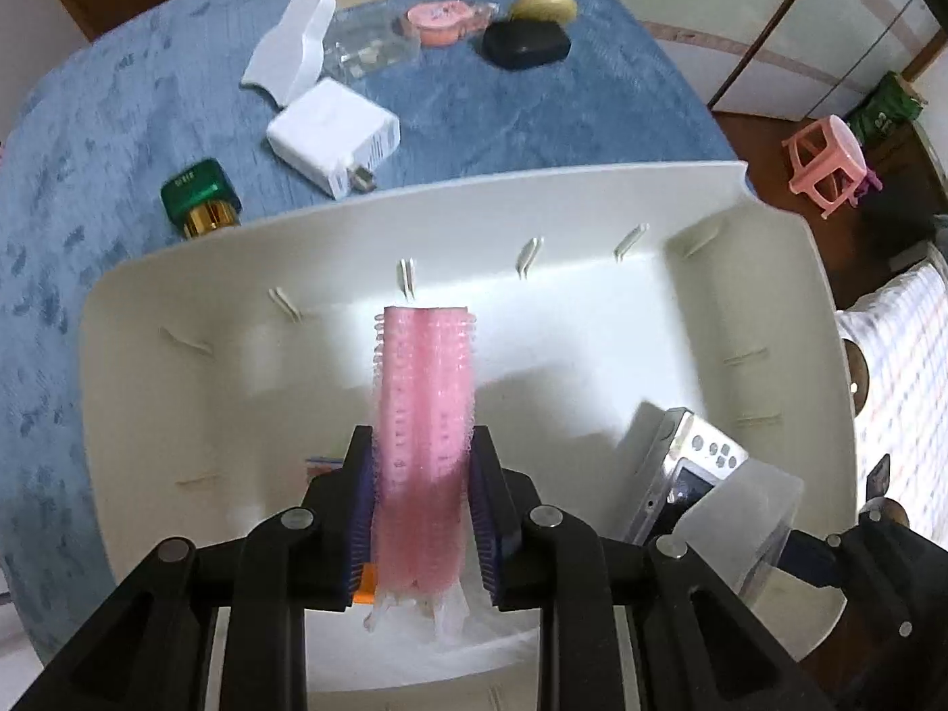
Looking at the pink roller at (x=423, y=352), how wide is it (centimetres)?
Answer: About 2.4 cm.
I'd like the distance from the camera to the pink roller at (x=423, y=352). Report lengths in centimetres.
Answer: About 10.7 cm.
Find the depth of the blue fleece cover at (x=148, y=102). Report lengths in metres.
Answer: About 0.242 m.
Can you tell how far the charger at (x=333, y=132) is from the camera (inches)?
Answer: About 7.8 in.
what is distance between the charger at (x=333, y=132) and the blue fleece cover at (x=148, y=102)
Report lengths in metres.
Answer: About 0.193 m.
